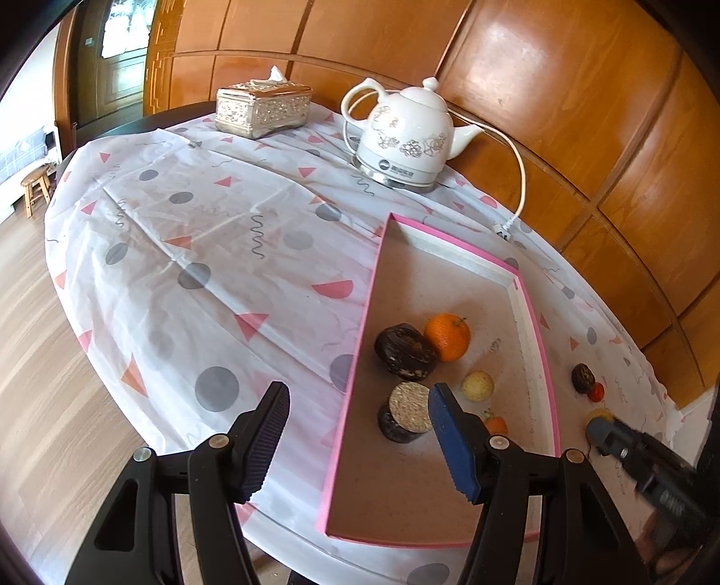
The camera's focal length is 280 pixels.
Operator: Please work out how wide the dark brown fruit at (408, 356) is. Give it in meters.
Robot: 0.04 meters.
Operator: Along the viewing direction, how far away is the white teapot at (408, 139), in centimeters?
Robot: 34 centimeters.
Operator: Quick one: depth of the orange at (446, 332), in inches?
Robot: 8 inches.
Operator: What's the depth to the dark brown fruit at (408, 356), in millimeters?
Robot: 178 millimeters.
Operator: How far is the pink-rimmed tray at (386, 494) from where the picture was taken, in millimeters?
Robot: 147 millimeters.
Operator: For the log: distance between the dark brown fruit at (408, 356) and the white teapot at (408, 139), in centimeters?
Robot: 33 centimeters.
